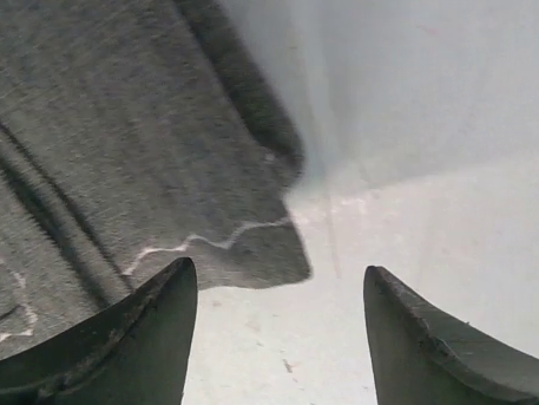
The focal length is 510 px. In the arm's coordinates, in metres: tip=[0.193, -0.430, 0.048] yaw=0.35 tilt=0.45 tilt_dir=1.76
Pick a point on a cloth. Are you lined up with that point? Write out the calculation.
Cloth: pixel (22, 155)
Spot straight below the gripper: (269, 231)
Offset right in the image ~ -0.080 m
Offset up in the image ~ 0.028 m
Image right, in the arm's axes = (cos(yaw), sin(yaw)) = (cos(0.35), sin(0.35)) = (0.939, 0.343)
Image up, in the arm's axes = (-sin(yaw), cos(yaw)) = (-0.343, 0.939)
Move = offset right * image right + offset up * image up = -0.080 * (0.939, 0.343) + 0.028 * (-0.343, 0.939) = (-0.085, -0.001) m
Target = tip + move = (0.193, -0.430) + (-0.085, -0.001) = (0.108, -0.431) m
Distance to move = sqrt((-0.085)**2 + (-0.001)**2) = 0.085 m
Lined up (within 0.02 m)? 0.085 >= 0.02, so no
